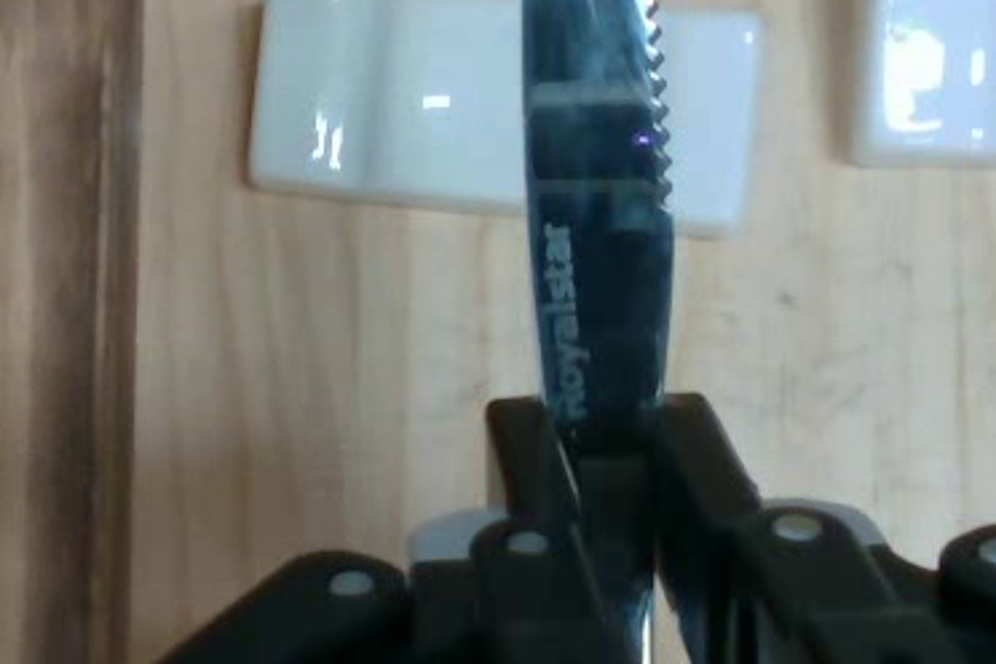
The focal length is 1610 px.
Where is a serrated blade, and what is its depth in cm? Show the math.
Pixel: (593, 170)
Endpoints: (524, 52), (658, 45)
Size in the image = sqrt((658 - 524)^2 + (52 - 45)^2) = 134 px
Real size: about 1.4 cm
Depth = focal length * real size / size in the image = 1610 * 1.4 / 134 = 16.8 cm
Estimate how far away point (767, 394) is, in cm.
33.2
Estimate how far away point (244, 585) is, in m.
0.345
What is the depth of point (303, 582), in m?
0.144
